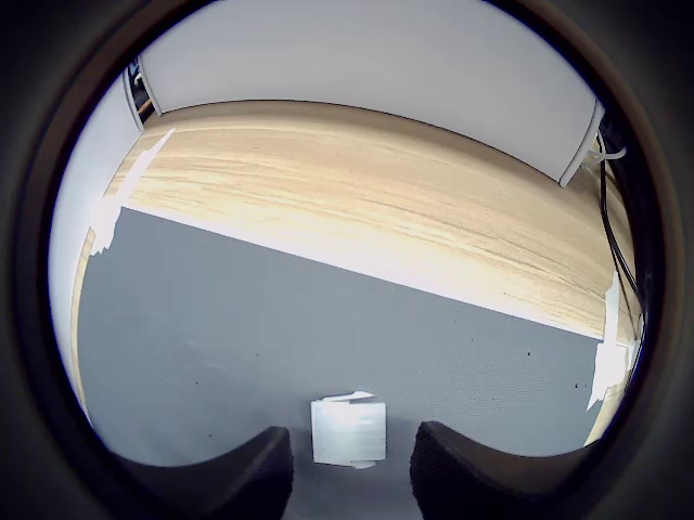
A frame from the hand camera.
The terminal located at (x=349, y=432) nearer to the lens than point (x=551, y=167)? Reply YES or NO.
YES
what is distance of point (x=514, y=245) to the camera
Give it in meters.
It's roughly 0.121 m from the lens.
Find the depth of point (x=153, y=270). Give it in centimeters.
Approximately 12.4 cm.
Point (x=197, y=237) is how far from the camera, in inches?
About 5.1 in from the camera.
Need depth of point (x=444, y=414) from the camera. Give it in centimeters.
I'd say 9.6 cm.
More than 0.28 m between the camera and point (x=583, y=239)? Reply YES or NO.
NO
